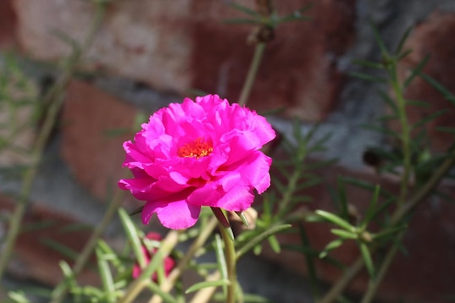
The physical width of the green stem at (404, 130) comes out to 3 mm.
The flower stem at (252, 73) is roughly 3 mm across.
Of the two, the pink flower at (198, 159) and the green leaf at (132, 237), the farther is the green leaf.
